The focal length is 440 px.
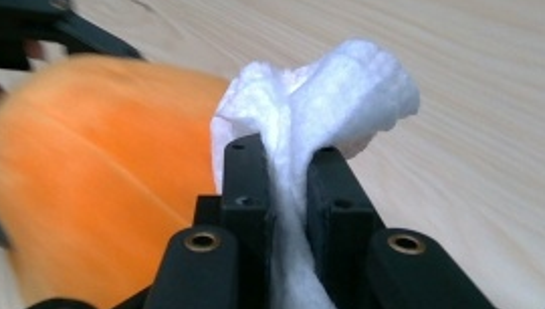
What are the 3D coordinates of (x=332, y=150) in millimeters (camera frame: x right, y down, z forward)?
(13, -1, 98)

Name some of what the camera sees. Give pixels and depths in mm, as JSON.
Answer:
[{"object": "crumpled white wipe", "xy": [332, 93], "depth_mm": 97}]

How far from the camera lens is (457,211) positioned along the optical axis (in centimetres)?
21.6

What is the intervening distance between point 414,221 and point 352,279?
5.72 inches

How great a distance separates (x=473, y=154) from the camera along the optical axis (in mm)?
236

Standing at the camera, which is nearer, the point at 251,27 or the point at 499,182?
the point at 499,182

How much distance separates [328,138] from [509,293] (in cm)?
13.6

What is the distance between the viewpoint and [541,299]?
7.27 inches

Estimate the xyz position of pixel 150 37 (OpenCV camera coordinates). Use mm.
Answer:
(-104, -100, 363)

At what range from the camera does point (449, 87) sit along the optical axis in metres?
0.270

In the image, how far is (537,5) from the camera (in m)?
0.312

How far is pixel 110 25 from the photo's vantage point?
388 mm

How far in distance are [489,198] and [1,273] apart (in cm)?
25.2

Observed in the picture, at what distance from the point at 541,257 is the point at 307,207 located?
154 millimetres

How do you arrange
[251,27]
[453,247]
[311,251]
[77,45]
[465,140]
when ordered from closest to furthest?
1. [311,251]
2. [77,45]
3. [453,247]
4. [465,140]
5. [251,27]

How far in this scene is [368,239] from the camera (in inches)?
3.02

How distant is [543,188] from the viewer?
21.7 cm

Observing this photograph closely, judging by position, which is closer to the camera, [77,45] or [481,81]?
[77,45]
